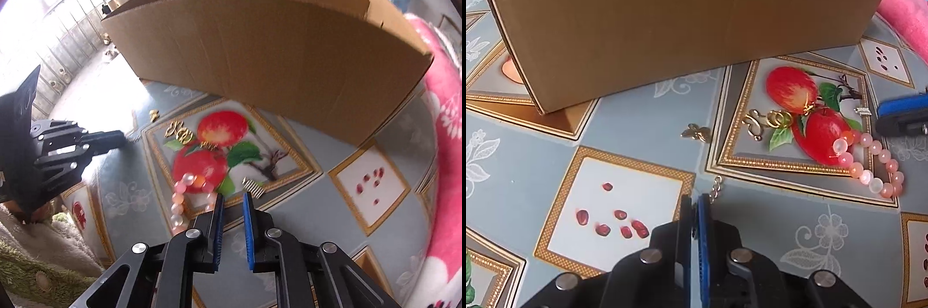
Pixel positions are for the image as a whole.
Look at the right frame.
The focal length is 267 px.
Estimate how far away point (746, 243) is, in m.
0.126
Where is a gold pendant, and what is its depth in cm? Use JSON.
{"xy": [769, 121], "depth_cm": 16.9}
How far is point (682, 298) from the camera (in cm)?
7.1
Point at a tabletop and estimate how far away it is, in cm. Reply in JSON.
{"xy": [646, 117], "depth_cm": 16.3}
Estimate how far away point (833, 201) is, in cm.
14.1
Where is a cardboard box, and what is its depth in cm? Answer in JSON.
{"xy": [681, 1], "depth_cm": 13.3}
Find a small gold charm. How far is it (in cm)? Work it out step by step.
Pixel: (696, 132)
Endpoints: (684, 129), (710, 136)
Size in the image = sqrt((710 - 684)**2 + (136 - 129)**2) = 27 px
True size ~ 1.6 cm
Depth = focal length * true size / size in the image = 267 * 1.6 / 27 = 15.8 cm
